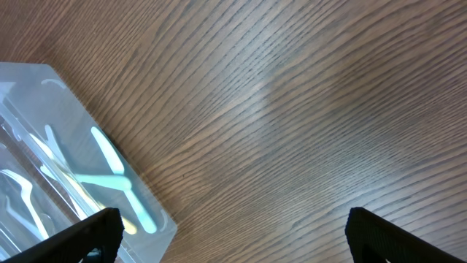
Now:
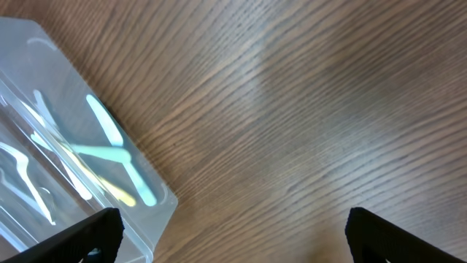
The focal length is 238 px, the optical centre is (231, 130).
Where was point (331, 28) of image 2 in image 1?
[335, 76]
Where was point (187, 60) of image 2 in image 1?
[201, 98]
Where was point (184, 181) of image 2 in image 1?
[190, 211]
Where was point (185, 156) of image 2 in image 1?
[193, 187]
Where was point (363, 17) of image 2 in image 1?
[365, 68]
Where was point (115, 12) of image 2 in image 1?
[137, 53]
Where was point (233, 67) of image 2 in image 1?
[243, 106]
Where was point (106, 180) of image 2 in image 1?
hidden
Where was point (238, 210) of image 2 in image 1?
[242, 243]
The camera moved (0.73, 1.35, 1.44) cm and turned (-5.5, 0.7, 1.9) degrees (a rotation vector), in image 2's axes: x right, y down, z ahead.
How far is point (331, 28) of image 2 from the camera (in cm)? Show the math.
Same point in image 1: (335, 76)
Lens distortion: small
Without the rotation = (335, 76) rotated by (5.5, -0.7, -1.9) degrees = (332, 48)
Disparity in y = 48 - 28 = 20 px
Pixels from centre = 48 - 130 = -82 px
Depth = (focal length * move down - pixels from centre * move ahead) / disparity = (238 * 1.35 - (-82) * 1.44) / 20 = (321.3 - (-118.08)) / 20 = 439.38 / 20 = 22.0 cm
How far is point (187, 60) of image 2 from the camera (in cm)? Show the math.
Same point in image 1: (201, 98)
Lens distortion: small
Without the rotation = (201, 98) rotated by (5.5, -0.7, -1.9) degrees = (196, 75)
Disparity in y = 75 - 60 = 15 px
Pixels from centre = 75 - 130 = -55 px
Depth = (focal length * move down - pixels from centre * move ahead) / disparity = (238 * 1.35 - (-55) * 1.44) / 15 = (321.3 - (-79.2)) / 15 = 400.5 / 15 = 26.7 cm
